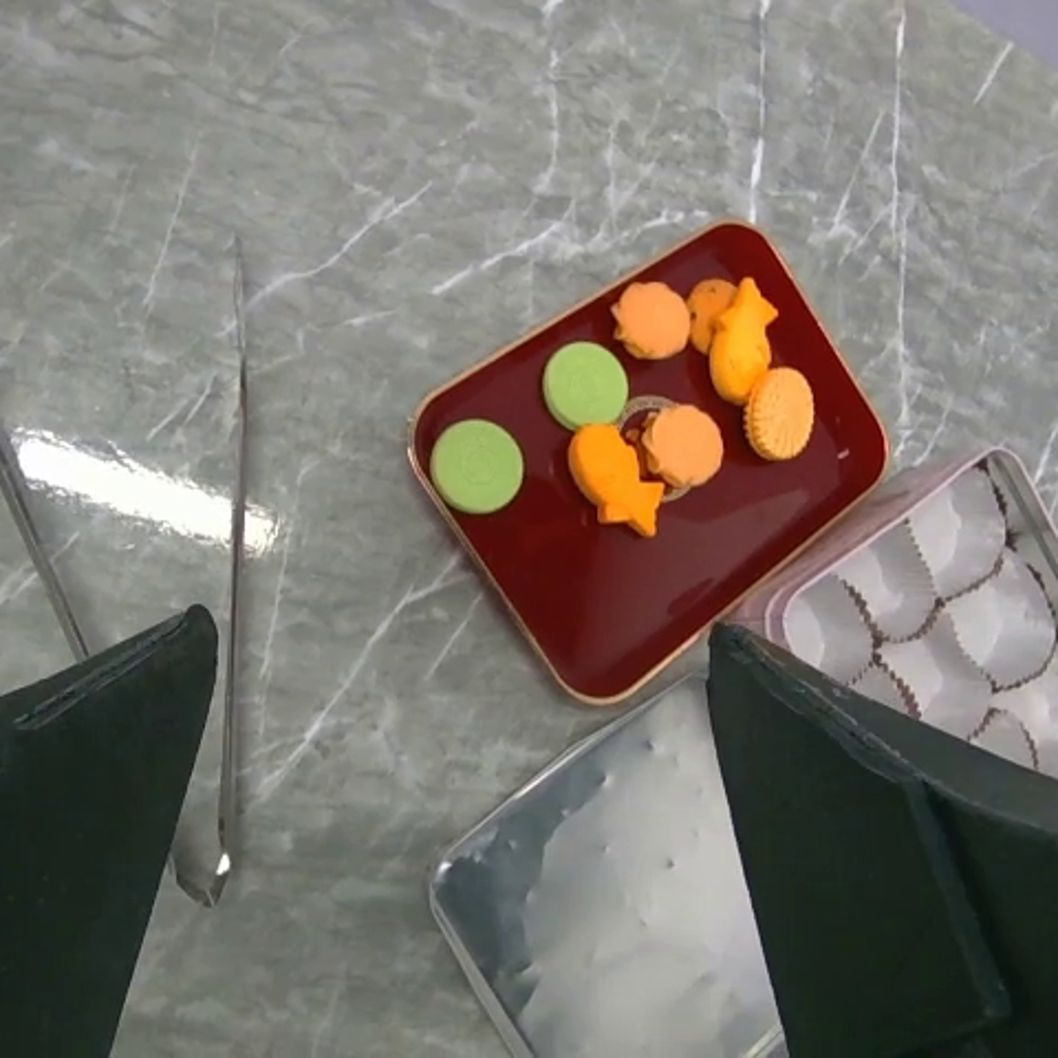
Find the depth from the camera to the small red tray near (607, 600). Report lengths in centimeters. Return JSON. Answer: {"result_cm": 42.5}
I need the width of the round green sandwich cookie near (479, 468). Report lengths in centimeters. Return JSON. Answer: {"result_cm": 4.5}
